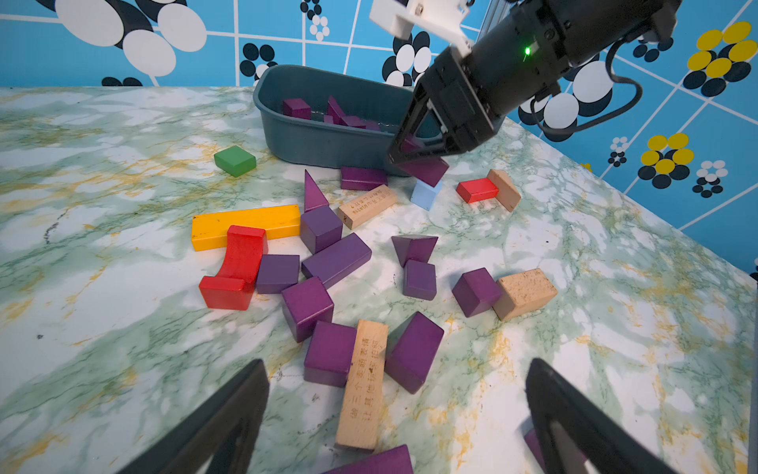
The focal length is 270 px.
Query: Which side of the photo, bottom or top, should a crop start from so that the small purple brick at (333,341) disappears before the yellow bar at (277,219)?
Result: bottom
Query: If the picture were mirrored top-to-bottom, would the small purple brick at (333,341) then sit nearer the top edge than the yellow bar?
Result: yes
